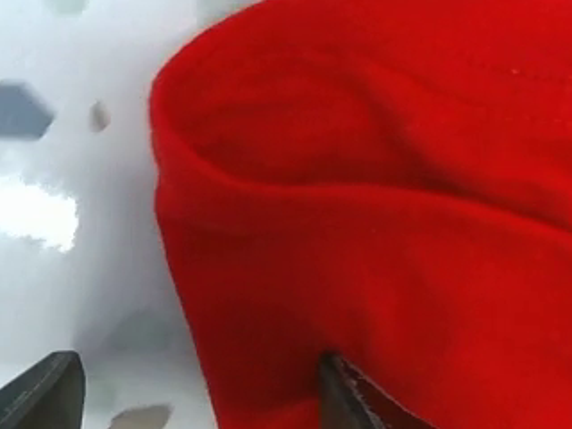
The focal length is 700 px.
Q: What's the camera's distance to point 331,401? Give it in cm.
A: 13
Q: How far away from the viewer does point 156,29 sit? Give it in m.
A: 0.13
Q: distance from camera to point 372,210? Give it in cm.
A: 14
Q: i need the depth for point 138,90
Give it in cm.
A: 13
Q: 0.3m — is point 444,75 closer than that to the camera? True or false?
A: True
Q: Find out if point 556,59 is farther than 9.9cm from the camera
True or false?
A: True
